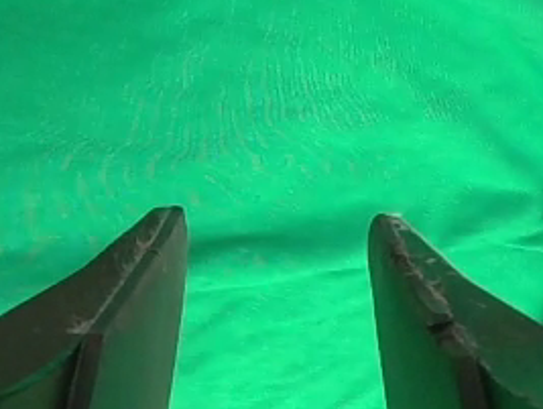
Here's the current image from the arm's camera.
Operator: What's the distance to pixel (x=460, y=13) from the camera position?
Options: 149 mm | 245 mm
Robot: 245 mm
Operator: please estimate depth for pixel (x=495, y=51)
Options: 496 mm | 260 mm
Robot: 260 mm
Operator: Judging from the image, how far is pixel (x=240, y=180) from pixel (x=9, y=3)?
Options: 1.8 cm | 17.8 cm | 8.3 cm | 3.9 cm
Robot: 8.3 cm
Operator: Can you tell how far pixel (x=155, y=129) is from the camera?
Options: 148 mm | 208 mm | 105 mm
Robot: 208 mm
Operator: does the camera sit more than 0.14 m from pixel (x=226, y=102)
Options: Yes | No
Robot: Yes
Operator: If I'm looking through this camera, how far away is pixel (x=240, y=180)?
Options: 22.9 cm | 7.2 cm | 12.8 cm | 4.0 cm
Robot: 22.9 cm
